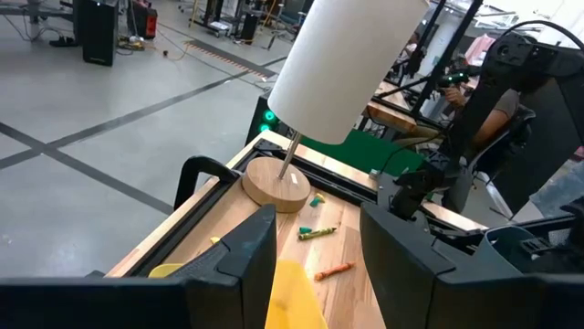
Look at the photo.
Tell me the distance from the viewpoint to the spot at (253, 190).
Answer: I'd say 0.566 m.
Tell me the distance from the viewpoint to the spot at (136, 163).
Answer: I'd say 1.862 m.
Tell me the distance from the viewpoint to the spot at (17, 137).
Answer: I'd say 1.705 m.
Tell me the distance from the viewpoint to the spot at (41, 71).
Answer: I'd say 2.415 m.
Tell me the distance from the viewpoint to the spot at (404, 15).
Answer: I'd say 0.400 m.
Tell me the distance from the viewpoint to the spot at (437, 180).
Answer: I'd say 0.599 m.
